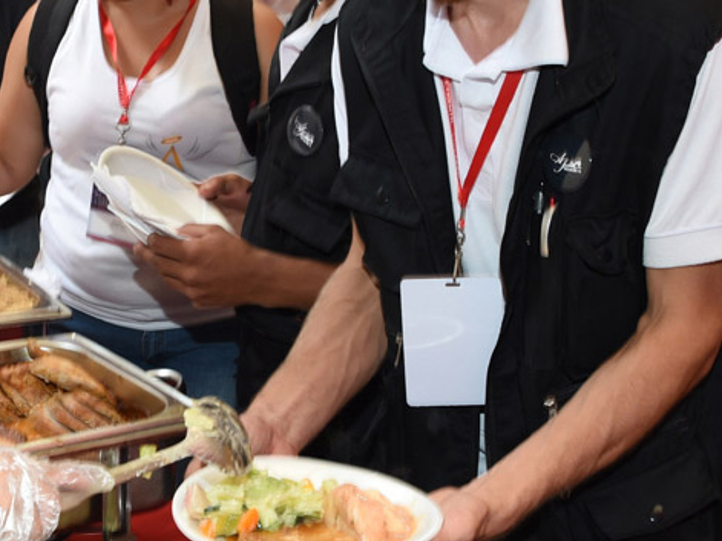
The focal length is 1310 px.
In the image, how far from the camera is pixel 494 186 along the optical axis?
59.9 inches

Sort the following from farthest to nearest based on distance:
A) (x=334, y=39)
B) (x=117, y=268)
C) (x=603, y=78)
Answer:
1. (x=117, y=268)
2. (x=334, y=39)
3. (x=603, y=78)

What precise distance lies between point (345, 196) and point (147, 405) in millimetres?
517

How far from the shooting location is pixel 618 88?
141cm

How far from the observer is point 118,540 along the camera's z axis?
60.1 inches

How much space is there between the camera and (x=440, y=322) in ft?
4.98

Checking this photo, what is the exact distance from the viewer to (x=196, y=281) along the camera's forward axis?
198 cm

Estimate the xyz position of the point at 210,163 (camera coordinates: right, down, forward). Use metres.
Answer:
(-0.29, -0.20, 2.47)

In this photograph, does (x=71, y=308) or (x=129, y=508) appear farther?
(x=71, y=308)

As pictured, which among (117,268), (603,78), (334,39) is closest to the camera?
(603,78)

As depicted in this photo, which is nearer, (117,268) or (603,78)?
(603,78)

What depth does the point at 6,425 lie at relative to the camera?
6.13 ft

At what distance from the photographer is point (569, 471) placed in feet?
4.63

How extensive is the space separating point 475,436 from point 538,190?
1.03 feet

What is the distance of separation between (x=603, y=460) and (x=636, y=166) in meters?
0.31

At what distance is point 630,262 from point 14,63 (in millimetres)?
1719

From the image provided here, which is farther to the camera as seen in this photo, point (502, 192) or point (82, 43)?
point (82, 43)

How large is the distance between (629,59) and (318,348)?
1.87ft

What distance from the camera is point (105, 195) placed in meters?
2.24

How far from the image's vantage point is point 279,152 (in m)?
1.96

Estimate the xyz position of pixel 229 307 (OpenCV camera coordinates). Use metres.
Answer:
(-0.24, 0.06, 2.33)

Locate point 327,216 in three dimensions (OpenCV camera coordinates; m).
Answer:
(-0.05, -0.08, 1.98)

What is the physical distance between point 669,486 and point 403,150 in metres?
0.47
